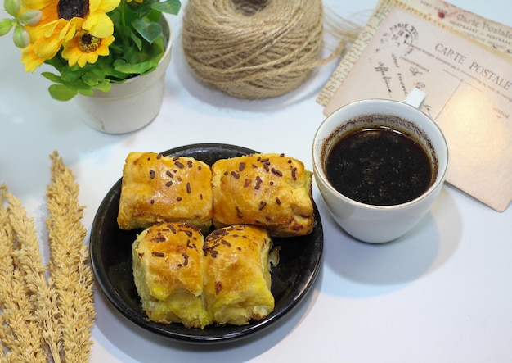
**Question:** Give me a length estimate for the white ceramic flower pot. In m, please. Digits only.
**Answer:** 0.075

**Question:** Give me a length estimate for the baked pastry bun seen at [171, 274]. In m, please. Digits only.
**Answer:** 0.064

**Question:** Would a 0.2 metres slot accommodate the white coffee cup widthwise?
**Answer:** yes

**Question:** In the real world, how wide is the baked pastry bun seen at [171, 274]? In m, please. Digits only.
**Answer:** 0.041

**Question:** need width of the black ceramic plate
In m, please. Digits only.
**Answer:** 0.144

